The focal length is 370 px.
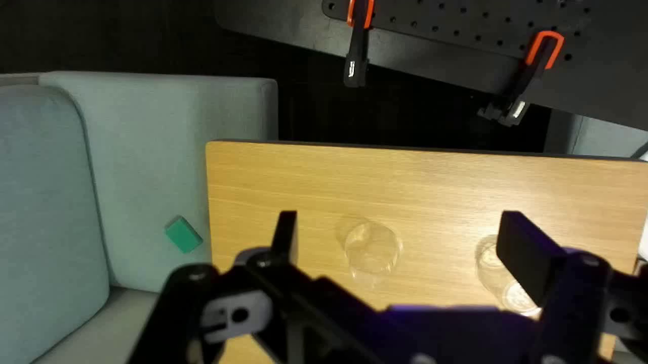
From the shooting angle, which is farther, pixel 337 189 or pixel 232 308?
pixel 337 189

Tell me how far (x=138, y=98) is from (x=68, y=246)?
1.306 feet

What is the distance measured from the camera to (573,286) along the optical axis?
9.6 cm

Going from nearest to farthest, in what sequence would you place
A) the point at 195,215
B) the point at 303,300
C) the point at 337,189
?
the point at 303,300 → the point at 337,189 → the point at 195,215

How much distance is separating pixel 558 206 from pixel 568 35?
22.5 cm

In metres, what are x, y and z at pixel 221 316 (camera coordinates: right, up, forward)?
(-0.031, -0.040, 0.110)

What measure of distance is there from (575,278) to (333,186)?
1.563ft

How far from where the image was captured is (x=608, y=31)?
45.4cm

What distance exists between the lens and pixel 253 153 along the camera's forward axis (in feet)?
1.909

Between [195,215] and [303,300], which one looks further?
[195,215]

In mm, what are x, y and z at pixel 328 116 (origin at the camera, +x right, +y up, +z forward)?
(7, 232, 1271)

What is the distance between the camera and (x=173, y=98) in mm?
851

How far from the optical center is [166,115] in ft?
2.844

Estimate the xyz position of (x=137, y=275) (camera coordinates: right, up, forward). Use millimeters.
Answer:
(-519, -254, 1022)

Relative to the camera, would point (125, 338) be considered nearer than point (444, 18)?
No

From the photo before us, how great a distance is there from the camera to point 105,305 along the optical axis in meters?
1.043

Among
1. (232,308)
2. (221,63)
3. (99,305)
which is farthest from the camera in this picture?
(221,63)

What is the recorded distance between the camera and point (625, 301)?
110mm

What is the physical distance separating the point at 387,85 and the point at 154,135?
2.346 ft

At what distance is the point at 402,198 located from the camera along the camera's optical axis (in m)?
0.560

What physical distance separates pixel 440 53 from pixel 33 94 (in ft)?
2.734

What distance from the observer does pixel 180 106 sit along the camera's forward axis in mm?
854

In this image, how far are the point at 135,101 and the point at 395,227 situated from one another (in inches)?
26.78
